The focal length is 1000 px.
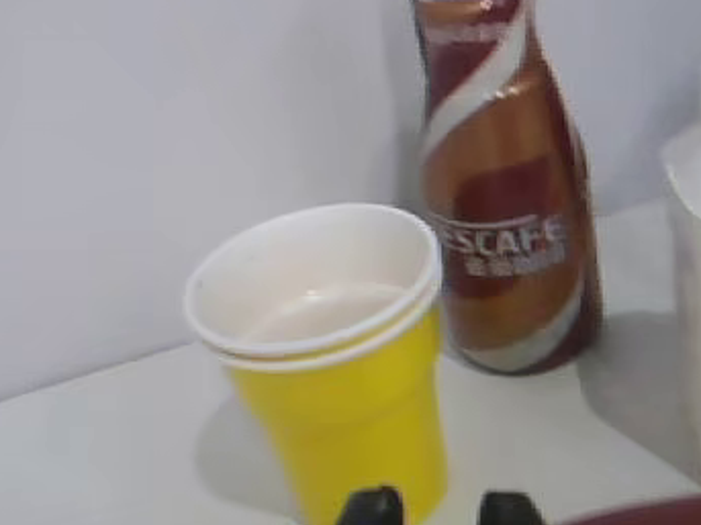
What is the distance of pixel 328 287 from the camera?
0.317m

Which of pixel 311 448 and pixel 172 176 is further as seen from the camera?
pixel 172 176

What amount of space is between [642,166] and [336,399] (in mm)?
224

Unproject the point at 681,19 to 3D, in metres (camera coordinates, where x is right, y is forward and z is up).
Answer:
(0.133, 0.402, 0.098)

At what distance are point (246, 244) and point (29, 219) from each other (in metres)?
0.116

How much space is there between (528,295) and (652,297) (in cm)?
7.2

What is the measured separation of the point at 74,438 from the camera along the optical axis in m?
0.381

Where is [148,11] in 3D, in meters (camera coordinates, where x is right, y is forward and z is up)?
(-0.069, 0.355, 0.086)

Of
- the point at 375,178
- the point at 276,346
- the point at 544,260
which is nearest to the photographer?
the point at 276,346

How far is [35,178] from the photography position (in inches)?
14.76

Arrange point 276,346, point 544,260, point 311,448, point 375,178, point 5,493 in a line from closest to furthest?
point 276,346
point 311,448
point 544,260
point 5,493
point 375,178

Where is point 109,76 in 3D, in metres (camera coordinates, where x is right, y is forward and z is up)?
(-0.084, 0.363, 0.065)

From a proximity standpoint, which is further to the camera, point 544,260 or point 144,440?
point 144,440

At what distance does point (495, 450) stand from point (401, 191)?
0.130m

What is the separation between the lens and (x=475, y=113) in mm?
311

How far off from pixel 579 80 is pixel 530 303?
0.120m

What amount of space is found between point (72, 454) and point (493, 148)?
190 mm

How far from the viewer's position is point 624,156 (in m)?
0.426

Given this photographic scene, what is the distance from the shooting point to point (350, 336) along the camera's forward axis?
0.252 metres

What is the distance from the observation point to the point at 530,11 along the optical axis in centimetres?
30.8

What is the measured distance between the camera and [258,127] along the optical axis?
15.10 inches

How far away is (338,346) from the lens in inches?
9.96
